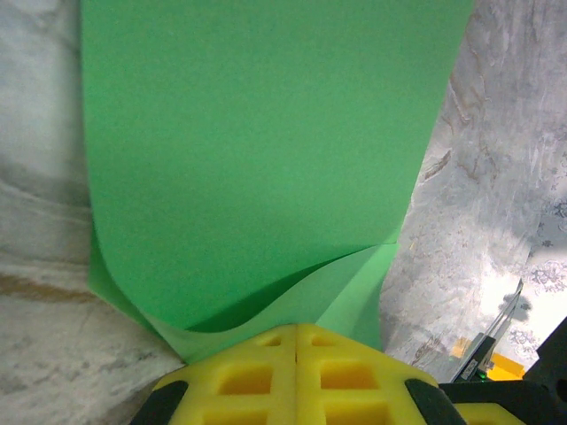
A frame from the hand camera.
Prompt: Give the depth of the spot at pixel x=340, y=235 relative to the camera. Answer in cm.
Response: 9.8 cm

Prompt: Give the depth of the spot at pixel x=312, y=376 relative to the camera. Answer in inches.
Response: 2.5 in

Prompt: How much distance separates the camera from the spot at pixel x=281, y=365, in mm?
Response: 69 mm

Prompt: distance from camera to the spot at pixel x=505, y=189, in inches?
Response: 9.9 in

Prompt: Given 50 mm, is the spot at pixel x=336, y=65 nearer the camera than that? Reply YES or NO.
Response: NO

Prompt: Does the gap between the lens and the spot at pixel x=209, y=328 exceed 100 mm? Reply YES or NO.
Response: NO

